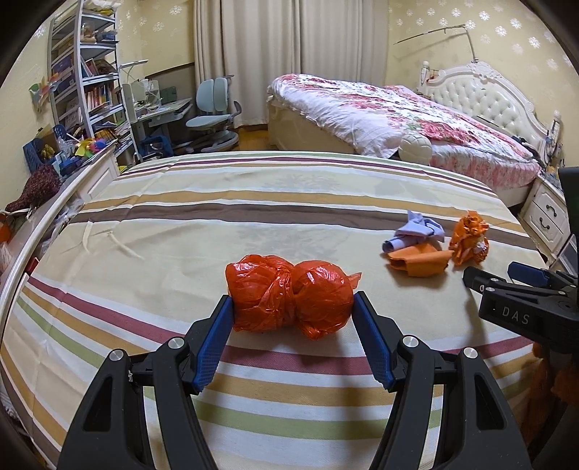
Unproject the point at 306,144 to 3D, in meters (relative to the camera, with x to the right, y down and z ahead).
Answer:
(0.077, -0.552, 1.149)

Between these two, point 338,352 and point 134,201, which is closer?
point 338,352

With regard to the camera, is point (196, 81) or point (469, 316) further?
point (196, 81)

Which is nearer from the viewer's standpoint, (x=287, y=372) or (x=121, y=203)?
(x=287, y=372)

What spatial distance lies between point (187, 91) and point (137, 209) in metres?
2.613

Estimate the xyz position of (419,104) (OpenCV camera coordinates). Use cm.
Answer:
(97.7, -107.0, 125.7)

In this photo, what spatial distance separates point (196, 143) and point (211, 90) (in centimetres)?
61.5

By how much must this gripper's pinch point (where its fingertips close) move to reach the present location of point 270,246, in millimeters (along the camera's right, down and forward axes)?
(-18, -32, 59)

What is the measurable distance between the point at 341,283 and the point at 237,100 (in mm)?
2743

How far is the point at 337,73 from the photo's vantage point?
7.103 feet

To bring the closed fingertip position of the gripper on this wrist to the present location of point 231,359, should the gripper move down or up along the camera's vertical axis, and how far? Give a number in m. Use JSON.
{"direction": "down", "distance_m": 0.036}

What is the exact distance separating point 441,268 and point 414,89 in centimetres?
324.8

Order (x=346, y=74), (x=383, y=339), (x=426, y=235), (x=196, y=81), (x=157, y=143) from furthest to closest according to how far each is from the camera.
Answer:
(x=346, y=74)
(x=196, y=81)
(x=157, y=143)
(x=426, y=235)
(x=383, y=339)

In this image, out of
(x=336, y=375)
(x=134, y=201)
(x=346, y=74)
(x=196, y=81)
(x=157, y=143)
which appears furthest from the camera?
(x=346, y=74)

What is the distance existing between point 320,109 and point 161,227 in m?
0.860

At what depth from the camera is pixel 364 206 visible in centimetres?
23.1

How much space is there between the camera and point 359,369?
113mm

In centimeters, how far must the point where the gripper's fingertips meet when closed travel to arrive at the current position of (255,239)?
8.2

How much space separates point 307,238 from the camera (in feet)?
0.640

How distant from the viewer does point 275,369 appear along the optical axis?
0.116 meters

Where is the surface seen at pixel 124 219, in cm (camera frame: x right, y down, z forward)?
(-21.6, -3.1, 22.5)

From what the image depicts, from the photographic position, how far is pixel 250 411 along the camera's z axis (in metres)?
0.096

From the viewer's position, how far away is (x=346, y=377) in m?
0.110

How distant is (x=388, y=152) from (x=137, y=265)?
591mm

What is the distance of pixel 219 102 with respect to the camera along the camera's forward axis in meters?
1.843

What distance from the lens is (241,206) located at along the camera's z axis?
0.767ft

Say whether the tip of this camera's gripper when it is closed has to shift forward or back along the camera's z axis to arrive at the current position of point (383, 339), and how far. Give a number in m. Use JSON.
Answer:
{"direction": "back", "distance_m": 0.054}
